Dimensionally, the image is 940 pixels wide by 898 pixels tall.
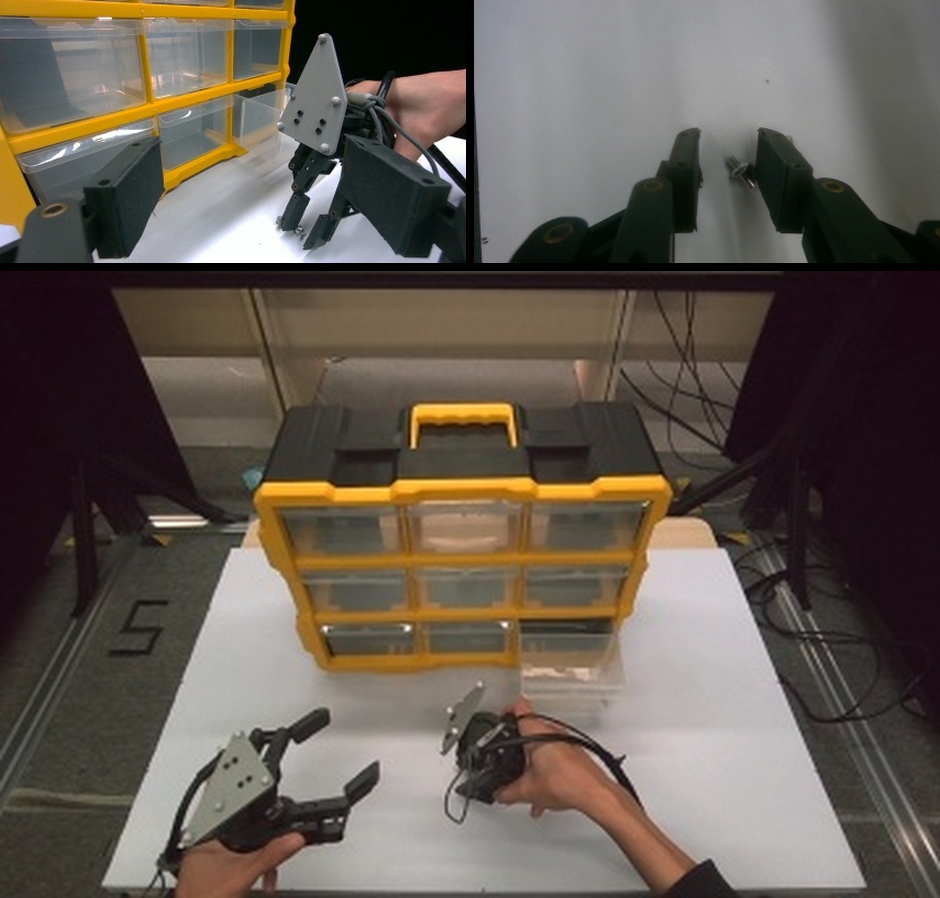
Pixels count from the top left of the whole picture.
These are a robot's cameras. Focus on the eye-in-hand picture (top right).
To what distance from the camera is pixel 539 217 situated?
0.11m

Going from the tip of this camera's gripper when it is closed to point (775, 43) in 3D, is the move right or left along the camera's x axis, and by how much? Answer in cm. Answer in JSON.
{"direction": "right", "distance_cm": 2.5}

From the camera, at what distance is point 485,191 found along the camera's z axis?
112 mm

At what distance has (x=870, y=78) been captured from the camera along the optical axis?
0.12 meters

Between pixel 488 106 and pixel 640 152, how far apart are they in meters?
0.08

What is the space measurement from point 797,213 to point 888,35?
4.15 inches

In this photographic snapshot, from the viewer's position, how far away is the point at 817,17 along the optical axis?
4.64 inches

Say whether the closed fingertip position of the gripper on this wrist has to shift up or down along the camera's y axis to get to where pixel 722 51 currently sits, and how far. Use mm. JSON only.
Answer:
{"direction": "up", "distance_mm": 46}

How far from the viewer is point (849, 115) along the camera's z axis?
114 mm

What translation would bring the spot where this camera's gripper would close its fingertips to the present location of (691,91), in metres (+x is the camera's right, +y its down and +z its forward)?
(-0.016, -0.026, 0.003)

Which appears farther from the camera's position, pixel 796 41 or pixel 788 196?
pixel 796 41

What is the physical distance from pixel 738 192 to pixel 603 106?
76mm

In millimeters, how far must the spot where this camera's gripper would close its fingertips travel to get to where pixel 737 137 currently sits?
7

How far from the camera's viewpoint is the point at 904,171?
11.1 centimetres

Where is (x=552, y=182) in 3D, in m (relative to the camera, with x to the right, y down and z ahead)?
(-0.073, 0.024, 0.112)

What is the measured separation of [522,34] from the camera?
0.12 metres

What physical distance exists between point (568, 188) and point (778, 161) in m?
0.10

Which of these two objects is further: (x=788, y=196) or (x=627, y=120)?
(x=627, y=120)

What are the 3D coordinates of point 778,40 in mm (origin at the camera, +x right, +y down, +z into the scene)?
(36, -45, 117)

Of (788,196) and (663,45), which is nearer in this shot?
(788,196)

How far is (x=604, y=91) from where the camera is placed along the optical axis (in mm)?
115

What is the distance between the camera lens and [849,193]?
2.53 inches

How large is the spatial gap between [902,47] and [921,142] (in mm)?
47

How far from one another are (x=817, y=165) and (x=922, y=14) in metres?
0.09

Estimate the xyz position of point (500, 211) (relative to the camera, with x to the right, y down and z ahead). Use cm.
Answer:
(-9.7, 3.8, 11.1)
